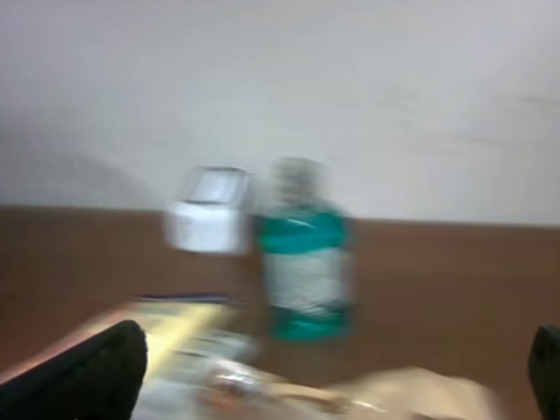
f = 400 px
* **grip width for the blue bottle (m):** 0.074
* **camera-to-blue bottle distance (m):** 0.348
